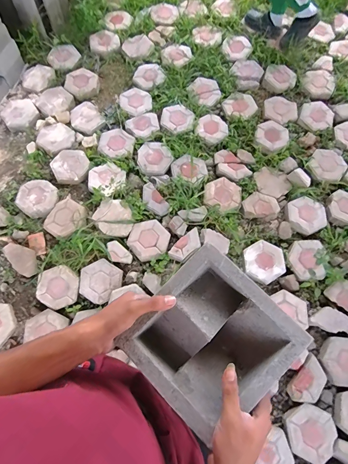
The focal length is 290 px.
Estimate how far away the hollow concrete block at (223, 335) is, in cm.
43.5
